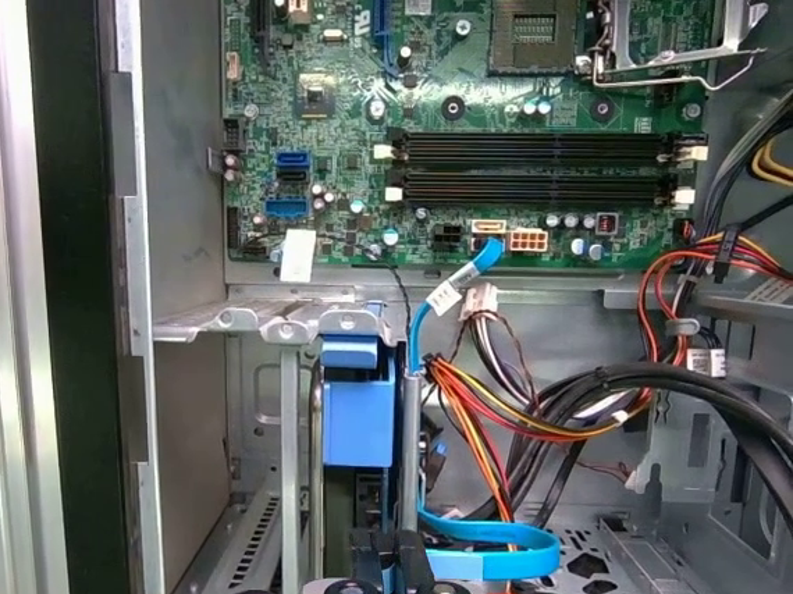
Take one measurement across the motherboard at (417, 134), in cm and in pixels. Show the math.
Real size: about 23.6 cm
Endpoints: (224, 134), (701, 134)
Size in the image = 701 - 224 = 477 px
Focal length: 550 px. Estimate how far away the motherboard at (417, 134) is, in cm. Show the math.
Depth = focal length * real size / size in the image = 550 * 23.6 / 477 = 27.2 cm
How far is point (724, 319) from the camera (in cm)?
25.5
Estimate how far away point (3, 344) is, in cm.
33.7
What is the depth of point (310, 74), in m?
0.28
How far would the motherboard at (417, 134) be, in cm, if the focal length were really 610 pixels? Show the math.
Depth = focal length * real size / size in the image = 610 * 23.6 / 477 = 30.2 cm
